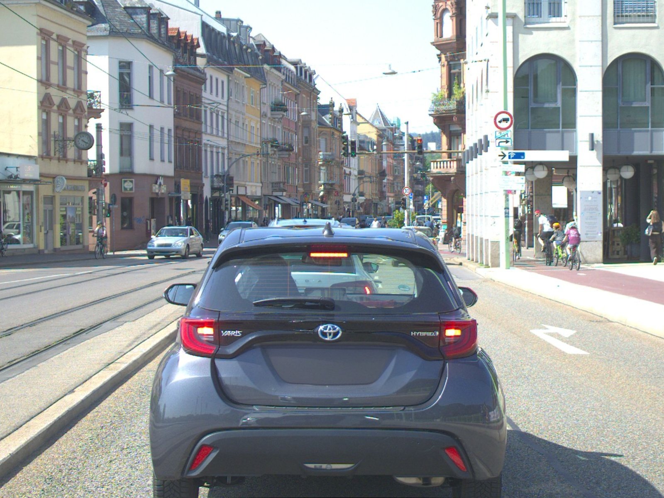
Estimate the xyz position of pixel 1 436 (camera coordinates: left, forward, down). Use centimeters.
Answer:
(219, 942, 123)

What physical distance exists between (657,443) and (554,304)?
53.9 feet

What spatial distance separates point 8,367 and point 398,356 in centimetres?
845

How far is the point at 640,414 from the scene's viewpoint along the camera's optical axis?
455 inches

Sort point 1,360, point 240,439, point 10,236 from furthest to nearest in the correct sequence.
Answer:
point 10,236 → point 1,360 → point 240,439

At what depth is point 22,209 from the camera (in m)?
67.5

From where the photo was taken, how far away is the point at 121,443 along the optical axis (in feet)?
32.4

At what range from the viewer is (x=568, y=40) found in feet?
149

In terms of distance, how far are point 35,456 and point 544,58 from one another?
3860 centimetres

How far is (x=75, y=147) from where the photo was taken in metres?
71.5

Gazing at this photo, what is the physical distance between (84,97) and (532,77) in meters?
30.6

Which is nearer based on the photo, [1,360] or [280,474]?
[280,474]

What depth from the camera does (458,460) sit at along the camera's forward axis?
664 centimetres

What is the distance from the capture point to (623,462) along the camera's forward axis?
365 inches

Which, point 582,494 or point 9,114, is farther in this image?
point 9,114

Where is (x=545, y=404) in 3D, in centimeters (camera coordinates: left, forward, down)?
(-182, 1211, 131)

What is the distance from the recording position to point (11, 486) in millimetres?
8036

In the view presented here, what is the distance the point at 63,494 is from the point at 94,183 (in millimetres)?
66988

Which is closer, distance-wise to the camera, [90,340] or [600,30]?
[90,340]

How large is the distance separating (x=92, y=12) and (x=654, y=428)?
6551 centimetres

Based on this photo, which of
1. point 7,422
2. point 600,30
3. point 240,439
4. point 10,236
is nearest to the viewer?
point 240,439

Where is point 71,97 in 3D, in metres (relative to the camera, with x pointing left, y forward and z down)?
(12.90, 70.48, -7.45)

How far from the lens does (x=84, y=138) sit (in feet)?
237
